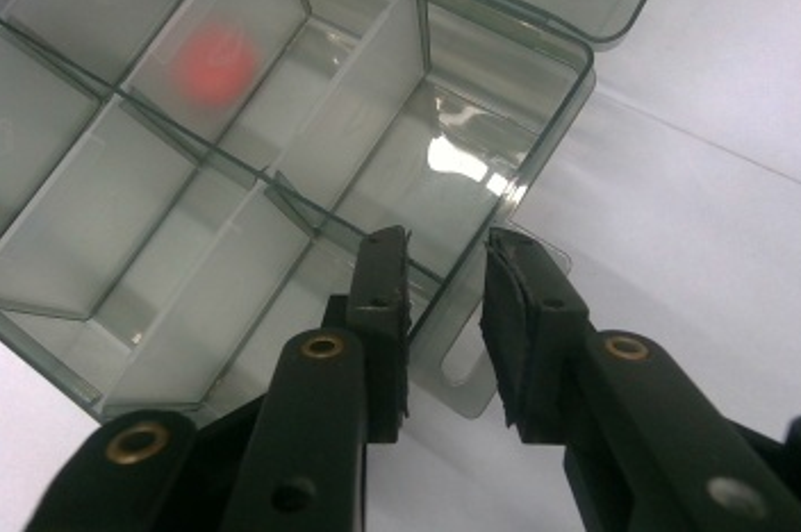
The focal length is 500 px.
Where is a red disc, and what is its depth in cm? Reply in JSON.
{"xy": [215, 67], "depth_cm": 14.8}
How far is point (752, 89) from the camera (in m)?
0.149
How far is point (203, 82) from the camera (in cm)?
14.7
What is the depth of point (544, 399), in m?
0.075
